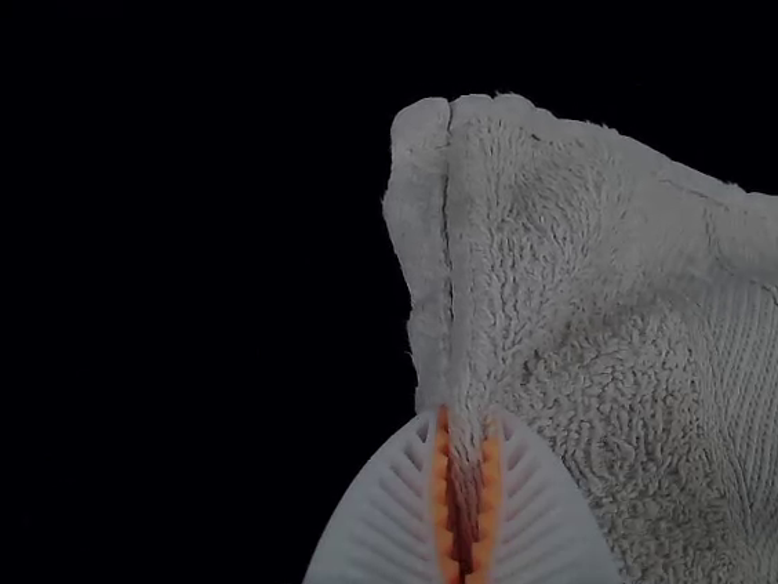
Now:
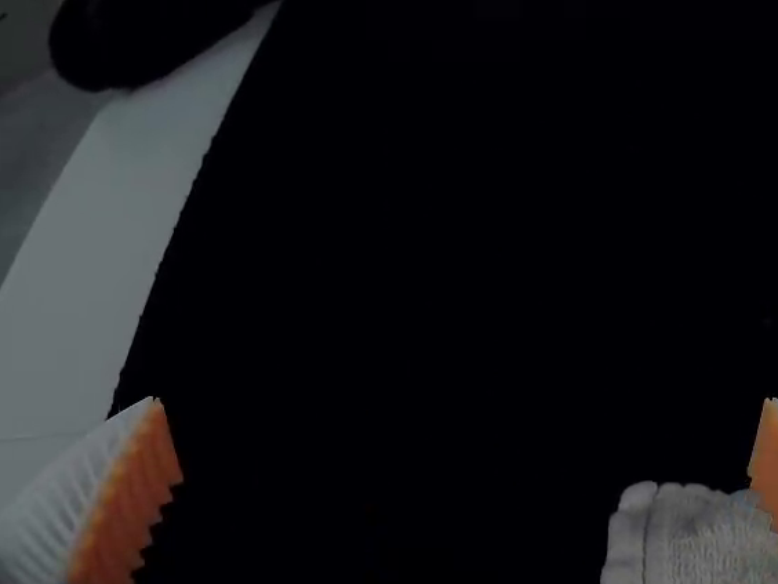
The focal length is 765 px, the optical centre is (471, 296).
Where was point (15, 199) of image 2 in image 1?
out of view
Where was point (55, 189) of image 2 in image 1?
out of view
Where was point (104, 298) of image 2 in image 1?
out of view
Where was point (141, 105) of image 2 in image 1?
out of view
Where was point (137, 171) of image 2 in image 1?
out of view
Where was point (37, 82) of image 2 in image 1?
out of view
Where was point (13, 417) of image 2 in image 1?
out of view
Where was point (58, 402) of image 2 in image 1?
out of view
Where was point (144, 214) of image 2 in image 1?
out of view
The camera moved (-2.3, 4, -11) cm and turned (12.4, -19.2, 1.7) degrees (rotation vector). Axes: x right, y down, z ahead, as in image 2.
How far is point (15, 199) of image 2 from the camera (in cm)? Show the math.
Match in image 1: out of view, so can't triangulate
Depth by eye ≈ 245.2 cm
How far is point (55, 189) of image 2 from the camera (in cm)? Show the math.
Match in image 1: out of view, so can't triangulate
Depth by eye ≈ 59.4 cm
